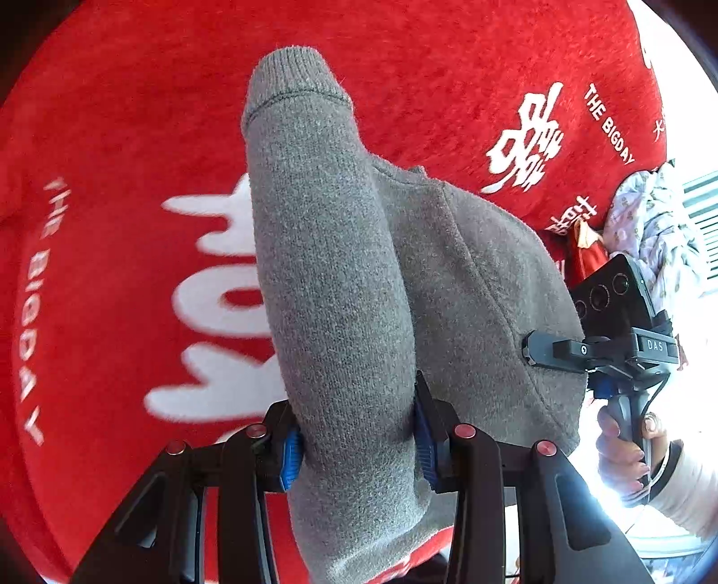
depth to the small grey knitted sweater at [340, 269] - 9 centimeters
depth to pixel [186, 278] - 21 centimeters
depth to pixel [482, 327] - 14 centimeters
depth to pixel [511, 136] - 26 centimeters
depth to pixel [199, 142] - 18 centimeters
